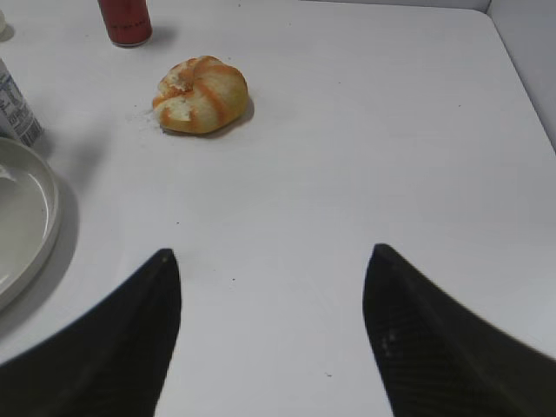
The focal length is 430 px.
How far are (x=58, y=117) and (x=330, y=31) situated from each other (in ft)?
1.188

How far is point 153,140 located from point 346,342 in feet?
0.956

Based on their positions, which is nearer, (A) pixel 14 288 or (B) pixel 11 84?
(A) pixel 14 288

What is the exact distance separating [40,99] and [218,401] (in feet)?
1.376

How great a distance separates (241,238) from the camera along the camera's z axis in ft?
1.252

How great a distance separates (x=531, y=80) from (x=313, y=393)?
16.80 inches

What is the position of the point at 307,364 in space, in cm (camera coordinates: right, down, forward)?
(2.0, 12.5, 31.3)

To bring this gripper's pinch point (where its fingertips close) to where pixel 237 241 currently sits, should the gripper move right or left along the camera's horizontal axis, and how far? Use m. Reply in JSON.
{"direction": "left", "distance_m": 0.037}

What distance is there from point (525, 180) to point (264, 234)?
0.823 feet

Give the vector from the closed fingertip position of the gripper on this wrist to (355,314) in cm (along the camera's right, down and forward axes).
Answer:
(6.0, 7.0, 21.1)

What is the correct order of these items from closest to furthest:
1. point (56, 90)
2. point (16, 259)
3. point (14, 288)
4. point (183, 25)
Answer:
point (14, 288) < point (16, 259) < point (56, 90) < point (183, 25)

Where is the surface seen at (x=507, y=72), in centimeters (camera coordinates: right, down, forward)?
(27.3, -14.4, 51.5)

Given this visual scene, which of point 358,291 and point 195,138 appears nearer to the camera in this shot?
point 358,291

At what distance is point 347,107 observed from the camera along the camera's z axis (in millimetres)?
484

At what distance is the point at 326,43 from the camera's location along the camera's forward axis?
1.861 ft

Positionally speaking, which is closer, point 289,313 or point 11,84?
point 289,313

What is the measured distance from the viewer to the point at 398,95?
1.620 ft

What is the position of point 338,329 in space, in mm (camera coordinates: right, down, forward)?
(45, 105, 327)

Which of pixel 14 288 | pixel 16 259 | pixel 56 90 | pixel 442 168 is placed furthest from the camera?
pixel 56 90

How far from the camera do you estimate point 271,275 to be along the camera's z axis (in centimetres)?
35.7

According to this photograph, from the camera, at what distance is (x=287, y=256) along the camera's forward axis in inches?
14.46

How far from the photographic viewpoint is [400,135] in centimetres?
45.2

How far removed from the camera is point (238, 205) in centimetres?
40.4

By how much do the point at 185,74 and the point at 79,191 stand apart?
163 mm

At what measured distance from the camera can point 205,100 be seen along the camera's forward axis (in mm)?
439

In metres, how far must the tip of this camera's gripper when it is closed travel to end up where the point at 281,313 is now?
0.227

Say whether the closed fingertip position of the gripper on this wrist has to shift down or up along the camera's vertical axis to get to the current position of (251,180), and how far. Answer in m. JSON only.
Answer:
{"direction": "up", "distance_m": 0.038}
